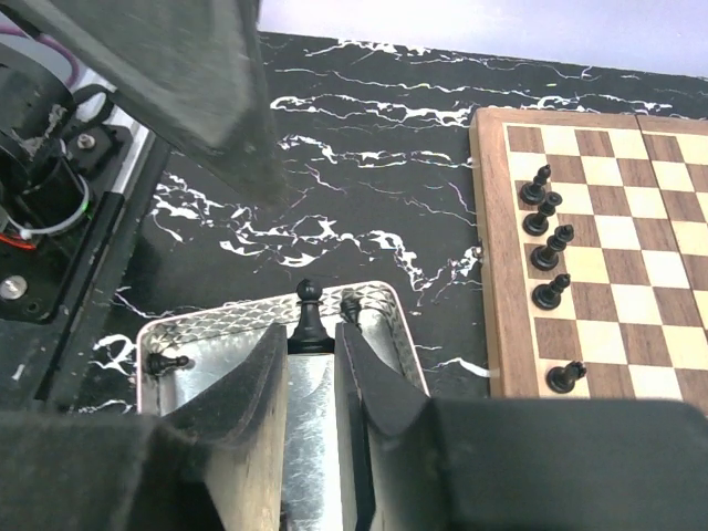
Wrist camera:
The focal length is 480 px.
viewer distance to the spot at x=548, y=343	33.8 cm
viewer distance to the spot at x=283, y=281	37.5 cm
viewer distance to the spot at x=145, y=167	43.2 cm
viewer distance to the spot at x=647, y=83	51.0 cm
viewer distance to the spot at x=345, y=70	49.7 cm
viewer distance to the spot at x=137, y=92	8.5 cm
